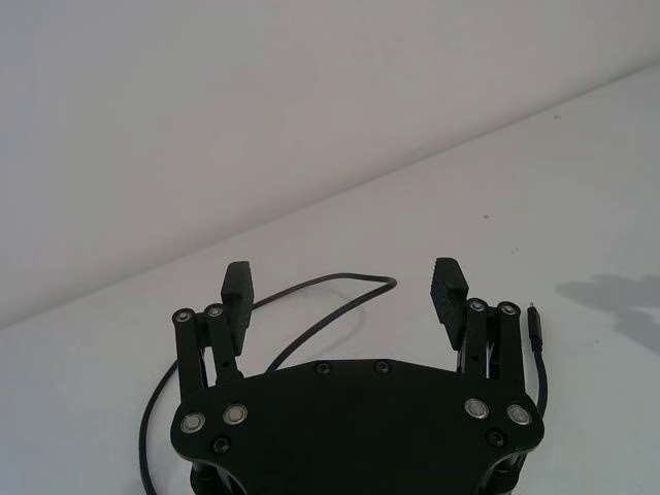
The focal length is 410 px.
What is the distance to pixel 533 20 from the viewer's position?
0.56m

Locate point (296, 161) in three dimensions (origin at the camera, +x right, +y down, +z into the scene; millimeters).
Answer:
(-41, -112, 518)

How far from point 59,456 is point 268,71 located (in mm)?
416

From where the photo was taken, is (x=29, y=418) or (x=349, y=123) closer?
(x=29, y=418)

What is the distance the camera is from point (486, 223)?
446 mm

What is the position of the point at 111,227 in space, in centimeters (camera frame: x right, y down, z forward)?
(-25.6, -2.6, 47.6)

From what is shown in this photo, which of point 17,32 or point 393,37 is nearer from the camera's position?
point 17,32

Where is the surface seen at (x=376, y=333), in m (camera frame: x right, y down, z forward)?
(0.041, 0.073, 0.351)

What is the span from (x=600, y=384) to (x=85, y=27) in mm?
514

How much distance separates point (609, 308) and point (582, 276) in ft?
0.13

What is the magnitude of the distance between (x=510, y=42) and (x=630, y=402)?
493 mm

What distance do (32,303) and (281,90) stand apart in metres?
0.39

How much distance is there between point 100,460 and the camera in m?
0.32

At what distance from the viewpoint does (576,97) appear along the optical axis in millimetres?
661

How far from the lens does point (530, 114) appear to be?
0.63m

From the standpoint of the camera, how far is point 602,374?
283 millimetres

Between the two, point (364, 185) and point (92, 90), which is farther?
point (364, 185)

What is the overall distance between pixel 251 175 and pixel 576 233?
0.37 metres

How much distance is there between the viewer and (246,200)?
1.711ft

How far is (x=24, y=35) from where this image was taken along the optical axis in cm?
35.4

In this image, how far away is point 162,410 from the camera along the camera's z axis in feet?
1.12
